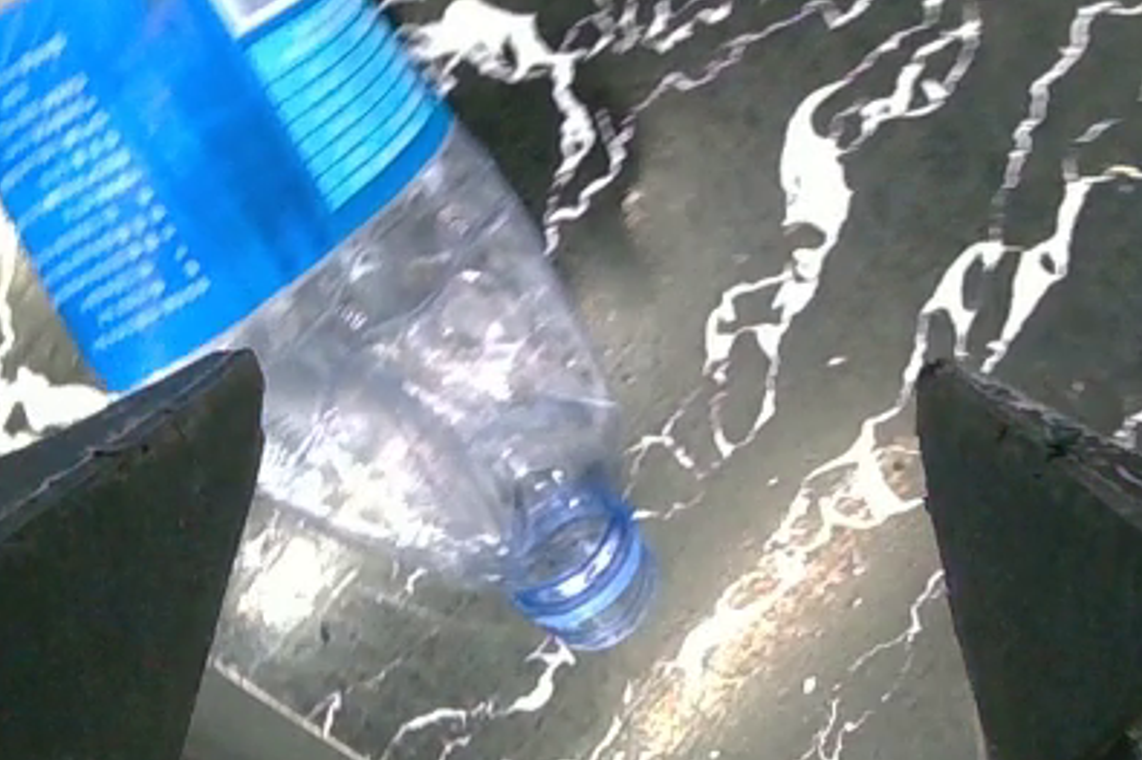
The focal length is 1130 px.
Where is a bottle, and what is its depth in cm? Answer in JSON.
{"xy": [203, 128], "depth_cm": 18.2}
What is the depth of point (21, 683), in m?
0.089
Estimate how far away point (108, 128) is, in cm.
17.9
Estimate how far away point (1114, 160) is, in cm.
27.0
